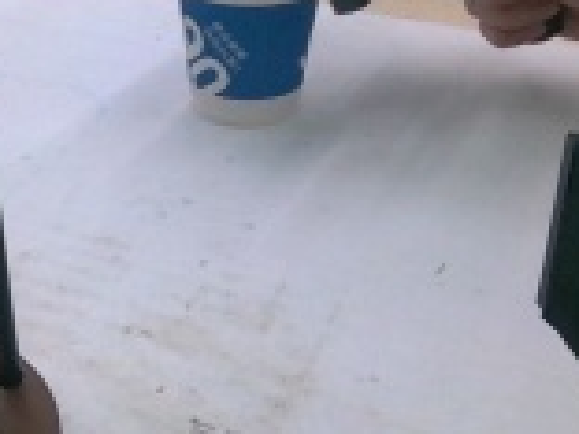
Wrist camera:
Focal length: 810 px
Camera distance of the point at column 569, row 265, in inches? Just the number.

4.1

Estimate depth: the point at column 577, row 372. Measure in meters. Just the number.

0.289

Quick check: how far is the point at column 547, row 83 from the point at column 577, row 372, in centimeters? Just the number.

23.8

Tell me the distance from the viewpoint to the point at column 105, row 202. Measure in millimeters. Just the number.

353

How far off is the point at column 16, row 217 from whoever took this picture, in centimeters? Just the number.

33.9

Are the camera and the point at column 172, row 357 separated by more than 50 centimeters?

nope

